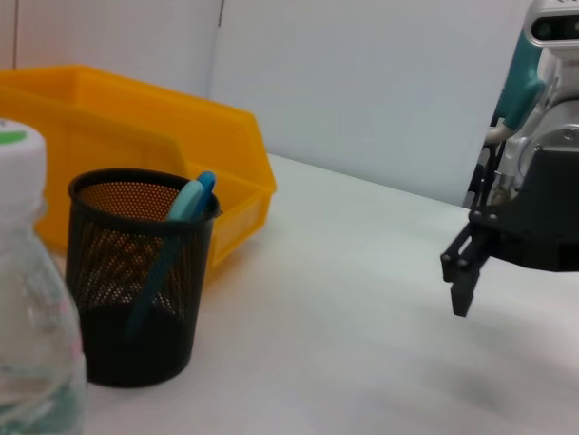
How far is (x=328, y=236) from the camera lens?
0.602 meters

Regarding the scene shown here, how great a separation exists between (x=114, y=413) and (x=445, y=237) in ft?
1.491

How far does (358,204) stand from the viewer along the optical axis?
0.721m

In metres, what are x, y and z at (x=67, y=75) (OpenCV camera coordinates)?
(-0.203, -0.130, 0.533)

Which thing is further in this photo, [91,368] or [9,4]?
[9,4]

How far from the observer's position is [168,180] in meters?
0.365

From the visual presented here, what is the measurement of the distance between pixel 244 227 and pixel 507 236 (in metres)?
0.211

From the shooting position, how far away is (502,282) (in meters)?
0.581

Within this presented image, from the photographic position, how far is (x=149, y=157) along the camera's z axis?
40.0 cm

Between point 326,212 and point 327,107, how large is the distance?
0.219 metres

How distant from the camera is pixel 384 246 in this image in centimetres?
60.7

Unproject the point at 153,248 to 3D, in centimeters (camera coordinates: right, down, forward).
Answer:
(-7.1, 1.6, 30.1)

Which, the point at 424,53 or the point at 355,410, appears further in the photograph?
the point at 424,53

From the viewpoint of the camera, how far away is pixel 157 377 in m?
0.336

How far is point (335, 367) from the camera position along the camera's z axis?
0.390 m

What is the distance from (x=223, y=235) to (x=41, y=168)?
292mm

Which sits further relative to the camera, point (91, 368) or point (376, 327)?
point (376, 327)

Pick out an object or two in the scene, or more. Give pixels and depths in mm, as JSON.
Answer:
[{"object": "bottle", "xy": [28, 299], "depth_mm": 149}]
